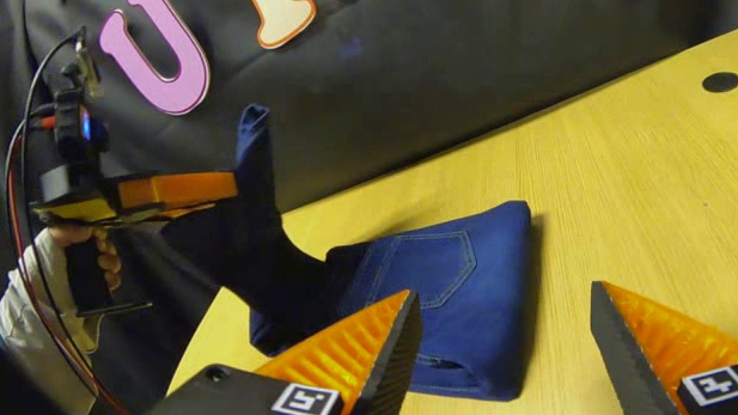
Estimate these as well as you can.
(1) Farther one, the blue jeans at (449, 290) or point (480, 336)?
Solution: blue jeans at (449, 290)
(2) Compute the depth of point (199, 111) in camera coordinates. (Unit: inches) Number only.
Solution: 27.8
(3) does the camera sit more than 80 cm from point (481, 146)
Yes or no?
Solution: no
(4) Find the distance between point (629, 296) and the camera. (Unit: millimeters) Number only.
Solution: 115
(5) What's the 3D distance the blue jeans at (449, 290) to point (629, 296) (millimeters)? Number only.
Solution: 245
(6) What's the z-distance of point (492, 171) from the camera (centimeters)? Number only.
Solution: 52.1
